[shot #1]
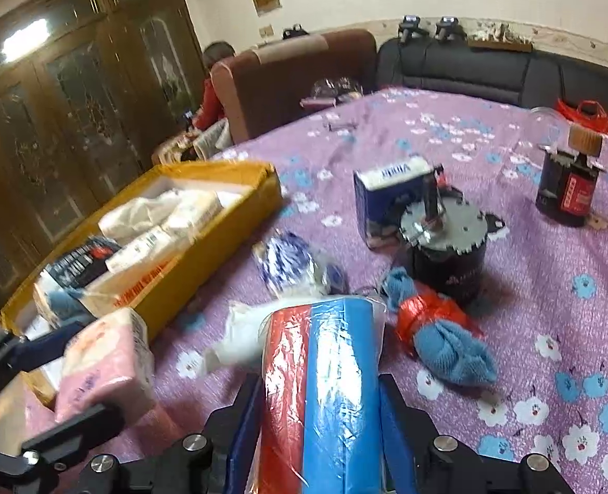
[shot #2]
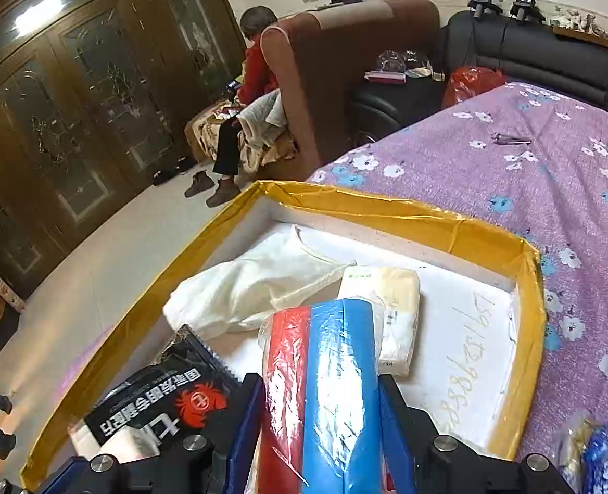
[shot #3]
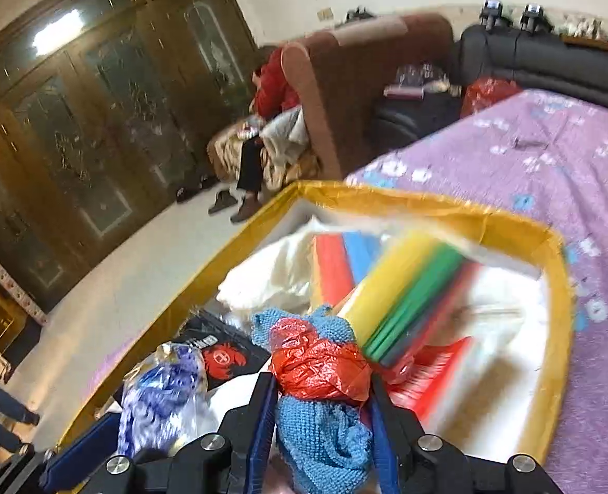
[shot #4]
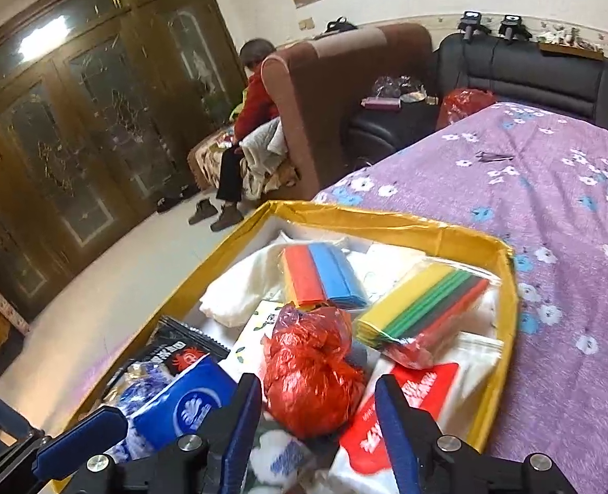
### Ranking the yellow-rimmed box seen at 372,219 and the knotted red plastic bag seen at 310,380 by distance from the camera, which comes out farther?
yellow-rimmed box

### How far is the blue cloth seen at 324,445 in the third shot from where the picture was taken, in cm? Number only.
8.6

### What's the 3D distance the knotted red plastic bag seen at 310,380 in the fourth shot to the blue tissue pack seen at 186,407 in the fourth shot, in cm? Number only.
5.9

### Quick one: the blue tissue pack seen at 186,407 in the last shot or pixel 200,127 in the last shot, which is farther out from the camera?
pixel 200,127 in the last shot

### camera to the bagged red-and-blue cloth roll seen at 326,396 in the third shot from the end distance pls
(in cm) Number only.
10.1

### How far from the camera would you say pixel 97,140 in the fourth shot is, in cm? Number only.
233.9

